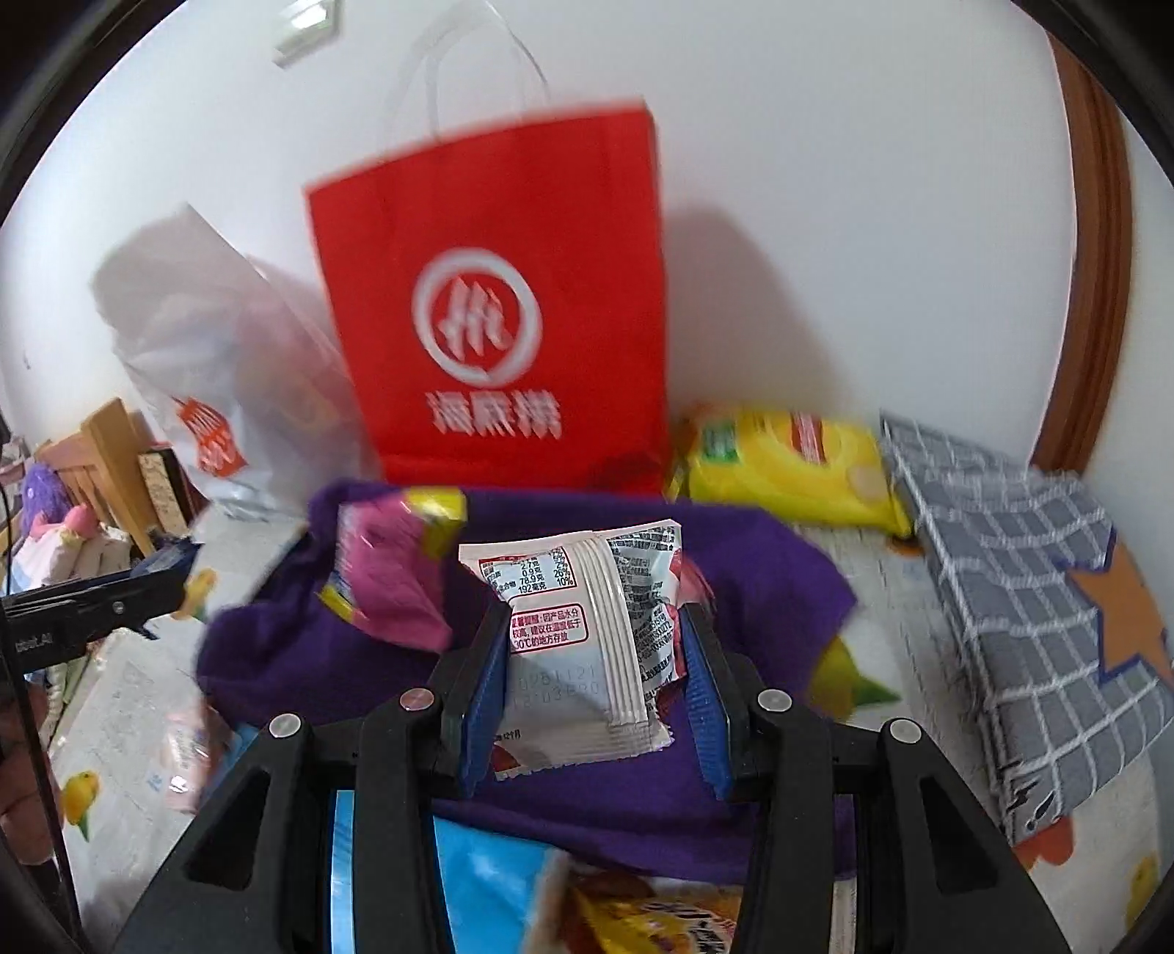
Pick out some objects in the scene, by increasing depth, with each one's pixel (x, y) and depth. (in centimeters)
purple cloth: [780, 602], 22.5 cm
red paper bag: [497, 296], 23.7 cm
yellow wipes package: [796, 467], 29.9 cm

